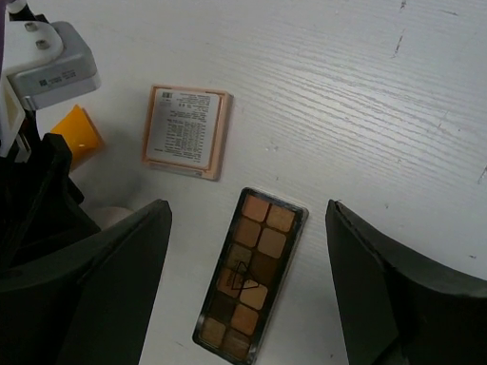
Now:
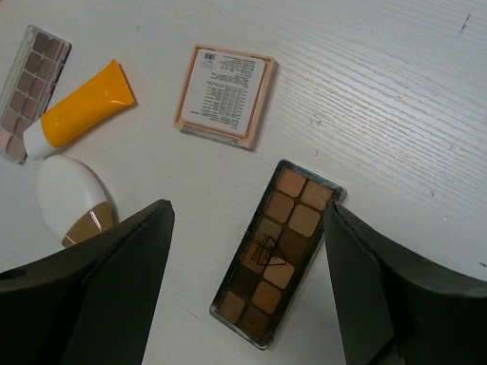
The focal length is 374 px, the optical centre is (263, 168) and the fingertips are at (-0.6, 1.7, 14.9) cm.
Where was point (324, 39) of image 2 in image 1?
[273, 69]
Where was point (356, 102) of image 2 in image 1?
[308, 126]
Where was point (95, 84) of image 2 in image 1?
[62, 129]
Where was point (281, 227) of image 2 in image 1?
[251, 252]
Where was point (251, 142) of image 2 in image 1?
[214, 173]
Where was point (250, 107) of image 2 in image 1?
[210, 140]
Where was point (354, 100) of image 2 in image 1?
[306, 124]
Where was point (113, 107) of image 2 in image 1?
[82, 151]
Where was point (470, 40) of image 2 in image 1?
[405, 59]
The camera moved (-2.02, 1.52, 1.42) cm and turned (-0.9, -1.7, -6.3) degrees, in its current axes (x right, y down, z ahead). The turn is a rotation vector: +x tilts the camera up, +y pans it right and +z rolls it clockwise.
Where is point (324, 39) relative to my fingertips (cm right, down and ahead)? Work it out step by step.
Match in image 1: (273, 69)
Lens distortion: small
Without the rotation = (273, 69) rotated by (0.9, 1.7, 6.3) degrees = (295, 65)
Shift in x = 295 - 324 = -29 px
Pixels from centre = 295 - 263 = 32 px
Depth = (focal length × move right - pixels from centre × move ahead) / shift = (374 × (-2.02) - 32 × 1.42) / (-29) = (-755.48 - 45.44) / (-29) = -800.92 / (-29) = 27.6 cm
Right of the camera = (x - centre x) × depth / focal length = (324 - 263) × 27.6 / 374 = 4.5 cm
Down from the camera = (y - centre y) × depth / focal length = (39 - 168) × 27.6 / 374 = -9.5 cm
From the fingertips = (right, down, depth) - fingertips = (4.5, -9.5, 27.6) - (-0.6, 1.7, 14.9) = (5.1, -11.2, 12.7) cm
Would the fingertips close on that exact spot? no
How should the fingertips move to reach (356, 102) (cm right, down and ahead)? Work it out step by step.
Match in image 1: (308, 126)
Lens distortion: small
Without the rotation = (308, 126) rotated by (0.9, 1.7, 6.3) degrees = (324, 126)
Shift in x = 324 - 356 = -32 px
Pixels from centre = 324 - 263 = 61 px
Depth = (focal length × move right - pixels from centre × move ahead) / shift = (374 × (-2.02) - 61 × 1.42) / (-32) = (-755.48 - 86.62) / (-32) = -842.1 / (-32) = 26.3 cm
Right of the camera = (x - centre x) × depth / focal length = (356 - 263) × 26.3 / 374 = 6.5 cm
Down from the camera = (y - centre y) × depth / focal length = (102 - 168) × 26.3 / 374 = -4.6 cm
From the fingertips = (right, down, depth) - fingertips = (6.5, -4.6, 26.3) - (-0.6, 1.7, 14.9) = (7.1, -6.3, 11.4) cm
Would the fingertips close on that exact spot? no
